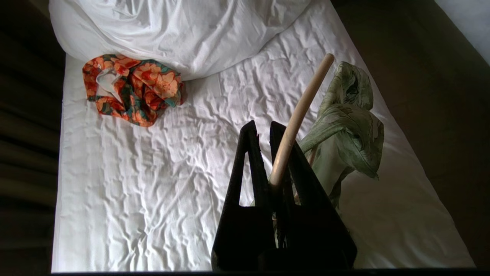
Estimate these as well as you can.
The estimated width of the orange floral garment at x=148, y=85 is 8.7 inches.
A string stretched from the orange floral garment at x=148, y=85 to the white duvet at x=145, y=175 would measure 12.1 inches.
